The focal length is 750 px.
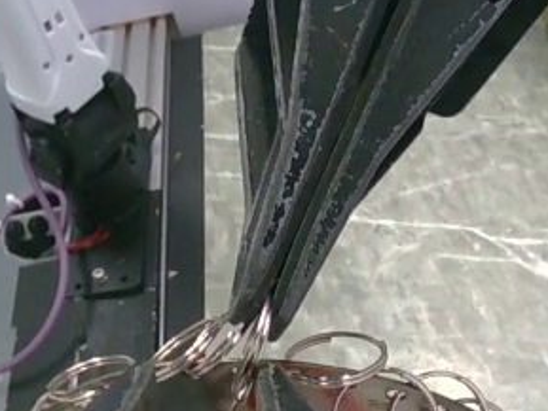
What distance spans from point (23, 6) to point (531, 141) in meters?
0.421

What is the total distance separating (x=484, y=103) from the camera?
2.279 feet

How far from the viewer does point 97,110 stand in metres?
0.564

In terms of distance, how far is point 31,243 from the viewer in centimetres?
65.4

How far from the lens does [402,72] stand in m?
0.141

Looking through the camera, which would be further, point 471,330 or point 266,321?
point 471,330

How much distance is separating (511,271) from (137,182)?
0.319 metres

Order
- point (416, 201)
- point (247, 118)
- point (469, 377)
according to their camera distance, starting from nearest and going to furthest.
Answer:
point (247, 118) < point (469, 377) < point (416, 201)

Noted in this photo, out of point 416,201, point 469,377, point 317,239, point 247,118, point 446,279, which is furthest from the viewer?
point 416,201

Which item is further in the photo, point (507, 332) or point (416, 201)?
point (416, 201)

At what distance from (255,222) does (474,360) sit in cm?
40.6

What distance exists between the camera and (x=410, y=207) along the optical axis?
2.046 ft

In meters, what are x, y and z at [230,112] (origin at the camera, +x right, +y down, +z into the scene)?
(-0.044, -0.090, 0.752)

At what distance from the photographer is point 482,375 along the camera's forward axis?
1.671ft

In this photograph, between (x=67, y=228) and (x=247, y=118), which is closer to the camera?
(x=247, y=118)

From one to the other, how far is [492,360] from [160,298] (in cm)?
26.2

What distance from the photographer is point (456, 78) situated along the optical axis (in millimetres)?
189

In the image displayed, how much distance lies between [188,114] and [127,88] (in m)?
0.178

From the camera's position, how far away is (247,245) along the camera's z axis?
15.4 centimetres

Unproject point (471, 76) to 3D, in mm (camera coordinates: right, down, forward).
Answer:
(48, -31, 189)

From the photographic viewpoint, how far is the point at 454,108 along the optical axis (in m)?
0.199

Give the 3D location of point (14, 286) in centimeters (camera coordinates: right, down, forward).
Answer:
(-22.6, 7.0, 63.1)

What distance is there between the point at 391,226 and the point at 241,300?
475 mm
